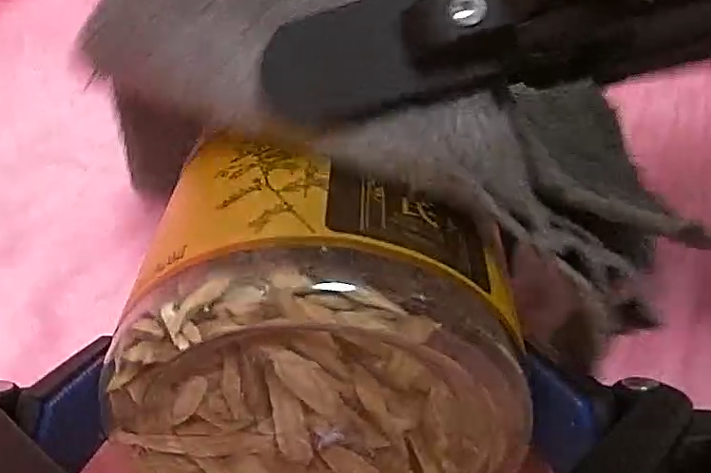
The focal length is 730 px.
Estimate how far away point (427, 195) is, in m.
0.13
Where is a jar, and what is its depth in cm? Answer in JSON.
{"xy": [312, 368], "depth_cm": 10.9}
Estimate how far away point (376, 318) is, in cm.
10.5
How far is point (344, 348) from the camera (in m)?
0.11
